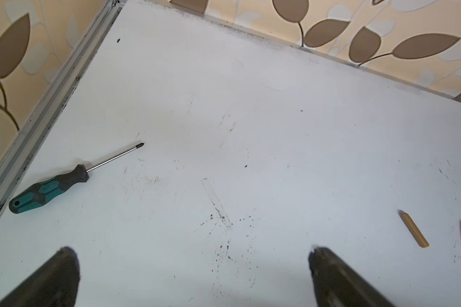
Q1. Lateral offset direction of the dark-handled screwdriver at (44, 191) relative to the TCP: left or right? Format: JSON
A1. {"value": "left"}

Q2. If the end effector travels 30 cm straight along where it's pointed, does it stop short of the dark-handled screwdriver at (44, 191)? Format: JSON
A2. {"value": false}

